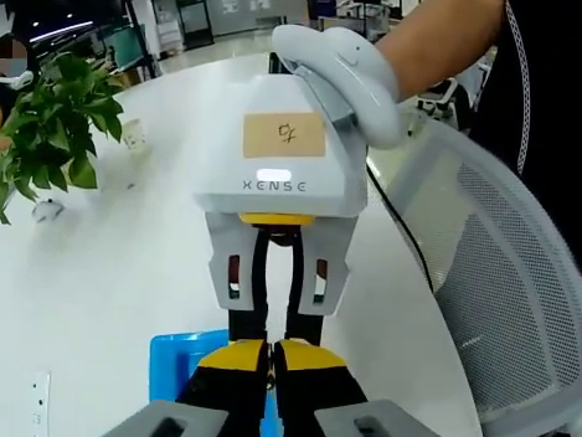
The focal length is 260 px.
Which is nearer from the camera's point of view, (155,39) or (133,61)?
(133,61)

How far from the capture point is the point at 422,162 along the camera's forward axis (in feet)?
1.177

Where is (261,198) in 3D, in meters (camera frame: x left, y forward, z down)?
(0.009, 0.080, -0.006)

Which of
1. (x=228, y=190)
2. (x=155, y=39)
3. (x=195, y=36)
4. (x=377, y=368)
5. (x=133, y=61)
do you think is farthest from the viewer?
(x=195, y=36)

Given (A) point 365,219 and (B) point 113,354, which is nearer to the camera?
(B) point 113,354

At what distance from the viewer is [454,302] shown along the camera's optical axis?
319 millimetres

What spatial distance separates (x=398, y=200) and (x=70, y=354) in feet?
1.893

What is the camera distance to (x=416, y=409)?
0.205m

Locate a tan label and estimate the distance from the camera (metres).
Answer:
(284, 134), 0.081 metres

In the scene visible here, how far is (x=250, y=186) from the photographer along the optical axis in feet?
0.259

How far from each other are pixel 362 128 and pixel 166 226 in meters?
0.405

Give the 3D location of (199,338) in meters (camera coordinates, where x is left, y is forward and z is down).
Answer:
(0.091, 0.235, 0.122)

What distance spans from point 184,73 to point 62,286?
133.0cm

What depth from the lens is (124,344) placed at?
0.269 meters

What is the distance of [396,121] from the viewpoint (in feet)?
0.279

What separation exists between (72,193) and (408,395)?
32.07 inches

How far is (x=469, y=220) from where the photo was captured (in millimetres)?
309

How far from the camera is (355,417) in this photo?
5.0 cm
